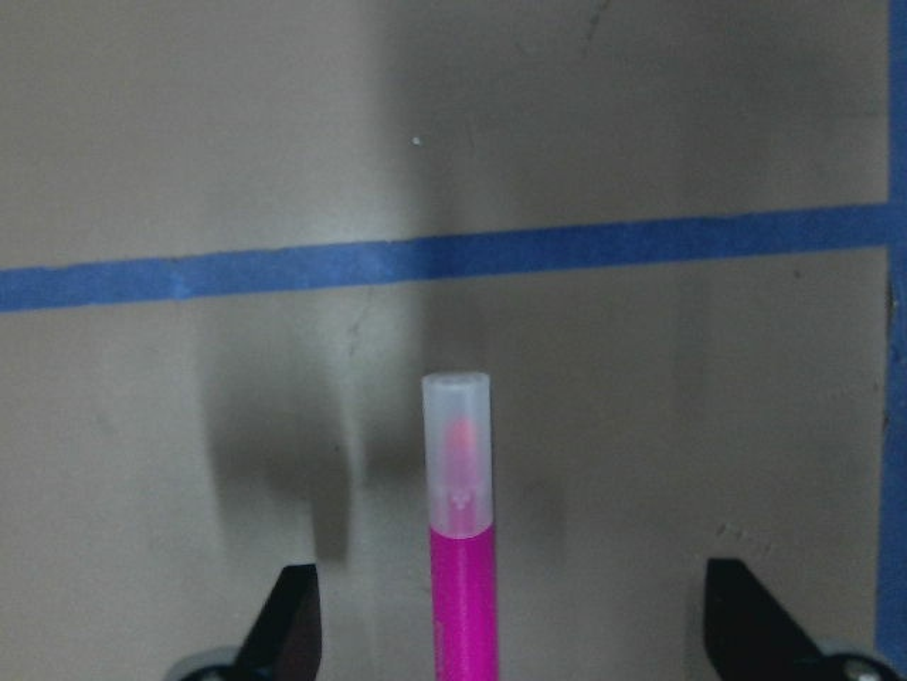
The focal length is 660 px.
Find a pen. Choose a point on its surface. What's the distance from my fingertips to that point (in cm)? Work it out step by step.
Where the fingertips would meet: at (508, 579), depth ≈ 16.0 cm
Pen: at (455, 397), depth ≈ 15.6 cm
Ahead = object depth - fingertip depth = 15.6 - 16.0 = -0.4 cm
Right of the fingertips ≈ -1.3 cm
Down from the fingertips ≈ -4.4 cm
Straight-line distance = sqrt(ahead^2 + right^2 + down^2) = sqrt((-0.4)^2 + (-1.3)^2 + (-4.4)^2) = 4.6 cm
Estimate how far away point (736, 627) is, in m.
0.130
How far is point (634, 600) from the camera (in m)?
0.170
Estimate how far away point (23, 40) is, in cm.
14.3
